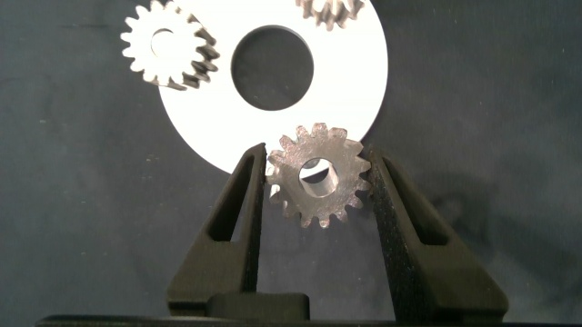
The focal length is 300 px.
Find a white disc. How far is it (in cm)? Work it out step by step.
Pixel: (223, 126)
Endpoints: (200, 86), (385, 86)
Apparent span = 385 − 200 = 185 px
Real span ≈ 11.3 cm
Depth = focal length × real span / apparent span = 300 × 11.3 / 185 = 18.3 cm
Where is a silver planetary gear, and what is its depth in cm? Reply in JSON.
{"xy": [338, 14], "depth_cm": 16.5}
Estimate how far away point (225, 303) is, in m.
0.061
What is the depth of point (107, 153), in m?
0.190
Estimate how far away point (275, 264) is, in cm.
20.3
